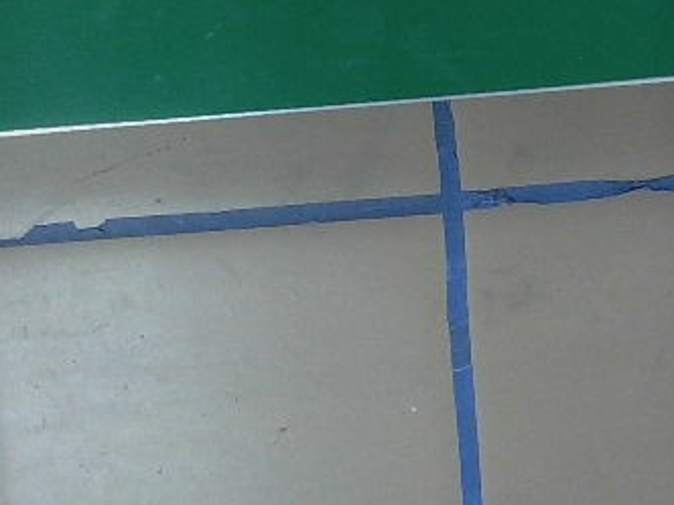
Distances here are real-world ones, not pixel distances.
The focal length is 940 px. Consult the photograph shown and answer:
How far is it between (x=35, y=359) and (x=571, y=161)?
293mm

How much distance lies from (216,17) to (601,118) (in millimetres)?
198

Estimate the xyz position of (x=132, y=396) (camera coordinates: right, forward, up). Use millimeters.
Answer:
(-106, 495, -74)

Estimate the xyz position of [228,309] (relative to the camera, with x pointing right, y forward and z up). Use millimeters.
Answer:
(-56, 485, -29)

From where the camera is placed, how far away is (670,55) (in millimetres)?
383

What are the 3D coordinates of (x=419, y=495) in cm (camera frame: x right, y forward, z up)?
(4.3, 49.3, -12.6)

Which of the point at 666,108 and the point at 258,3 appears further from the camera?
the point at 666,108

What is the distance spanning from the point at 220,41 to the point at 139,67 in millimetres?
37

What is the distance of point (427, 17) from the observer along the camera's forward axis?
1.270 feet

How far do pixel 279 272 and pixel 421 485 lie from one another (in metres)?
0.133

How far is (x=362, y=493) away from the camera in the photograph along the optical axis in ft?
1.622

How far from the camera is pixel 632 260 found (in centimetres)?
47.0

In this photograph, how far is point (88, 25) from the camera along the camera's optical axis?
1.305ft

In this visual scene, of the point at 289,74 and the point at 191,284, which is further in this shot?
the point at 191,284

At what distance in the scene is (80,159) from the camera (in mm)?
479

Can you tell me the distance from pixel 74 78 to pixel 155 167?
0.280 feet

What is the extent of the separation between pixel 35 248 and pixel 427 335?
20.6cm

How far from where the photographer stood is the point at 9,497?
0.506 meters

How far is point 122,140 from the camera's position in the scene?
477 mm

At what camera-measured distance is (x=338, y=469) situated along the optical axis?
493mm
